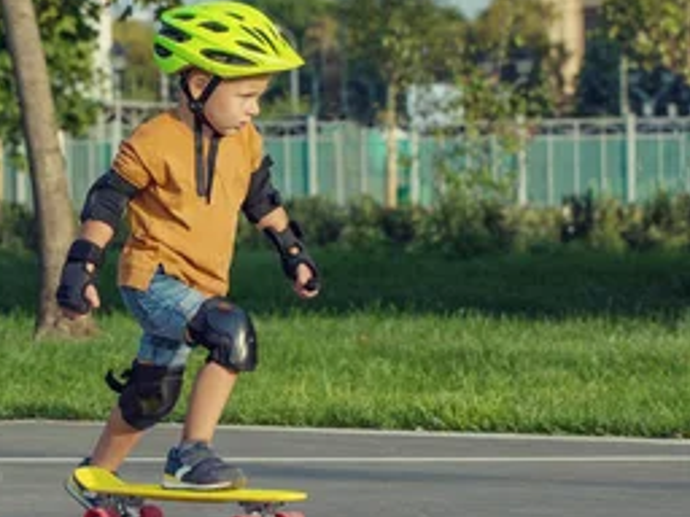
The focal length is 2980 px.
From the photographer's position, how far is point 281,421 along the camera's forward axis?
1582 cm

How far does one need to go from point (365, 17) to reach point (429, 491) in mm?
64226

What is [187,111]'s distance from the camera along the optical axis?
10296 millimetres

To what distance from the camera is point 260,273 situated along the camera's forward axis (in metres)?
32.8

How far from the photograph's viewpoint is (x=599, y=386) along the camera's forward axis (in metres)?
16.9

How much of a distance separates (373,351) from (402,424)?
3.58 metres

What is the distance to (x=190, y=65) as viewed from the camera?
1015cm

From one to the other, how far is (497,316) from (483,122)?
2267 cm

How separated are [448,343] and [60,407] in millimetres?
4026

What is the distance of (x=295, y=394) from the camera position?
1670 centimetres

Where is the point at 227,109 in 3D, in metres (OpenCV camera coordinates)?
(-0.40, -0.51, 10.16)

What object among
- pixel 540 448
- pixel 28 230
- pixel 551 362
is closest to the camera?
pixel 540 448

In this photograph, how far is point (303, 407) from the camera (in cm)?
1607

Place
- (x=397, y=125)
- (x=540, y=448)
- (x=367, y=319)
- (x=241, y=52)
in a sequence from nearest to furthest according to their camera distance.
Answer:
(x=241, y=52) < (x=540, y=448) < (x=367, y=319) < (x=397, y=125)

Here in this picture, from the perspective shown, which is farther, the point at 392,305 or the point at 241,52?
the point at 392,305

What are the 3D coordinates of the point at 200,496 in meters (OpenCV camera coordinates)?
(-0.49, 0.81, 10.11)

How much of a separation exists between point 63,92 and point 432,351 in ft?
80.9

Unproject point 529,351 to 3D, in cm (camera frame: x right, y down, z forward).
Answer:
(117, 59, 1896)

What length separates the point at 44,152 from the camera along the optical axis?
22.1 m

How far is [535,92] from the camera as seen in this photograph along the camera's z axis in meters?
47.9

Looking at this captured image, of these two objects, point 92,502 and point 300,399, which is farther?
point 300,399

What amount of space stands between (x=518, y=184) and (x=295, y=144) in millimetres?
9937

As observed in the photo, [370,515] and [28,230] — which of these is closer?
[370,515]
